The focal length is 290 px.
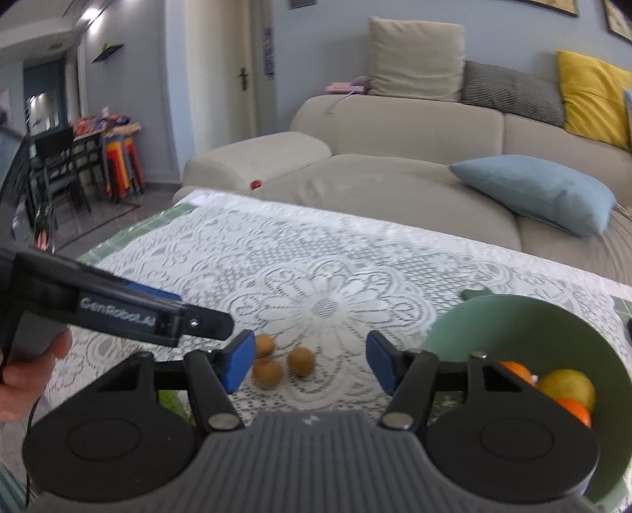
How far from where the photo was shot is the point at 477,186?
668 millimetres

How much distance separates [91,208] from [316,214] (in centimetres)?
283.8

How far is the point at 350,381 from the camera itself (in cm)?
25.6

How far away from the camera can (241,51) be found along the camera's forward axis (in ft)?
7.740

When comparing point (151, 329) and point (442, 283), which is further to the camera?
point (442, 283)

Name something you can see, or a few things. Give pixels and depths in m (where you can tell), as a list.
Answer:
- green bowl (533, 328): 0.206 m
- yellow-green fruit (569, 387)

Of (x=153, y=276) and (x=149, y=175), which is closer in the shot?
(x=153, y=276)

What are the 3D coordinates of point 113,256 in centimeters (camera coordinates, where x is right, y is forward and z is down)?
(-39.1, 49.1, -1.9)

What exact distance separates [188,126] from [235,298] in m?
2.318

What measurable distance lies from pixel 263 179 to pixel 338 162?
0.878ft

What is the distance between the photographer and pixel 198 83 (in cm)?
210.1

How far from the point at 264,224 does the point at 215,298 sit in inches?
9.31

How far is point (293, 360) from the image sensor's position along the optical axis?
0.258 m

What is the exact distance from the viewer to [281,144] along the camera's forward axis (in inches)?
43.07

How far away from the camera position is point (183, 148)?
2.161 meters

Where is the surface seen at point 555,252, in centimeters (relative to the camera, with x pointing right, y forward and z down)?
(50.2, 45.7, -2.8)

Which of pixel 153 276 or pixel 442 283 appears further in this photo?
pixel 153 276

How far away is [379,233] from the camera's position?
516 millimetres
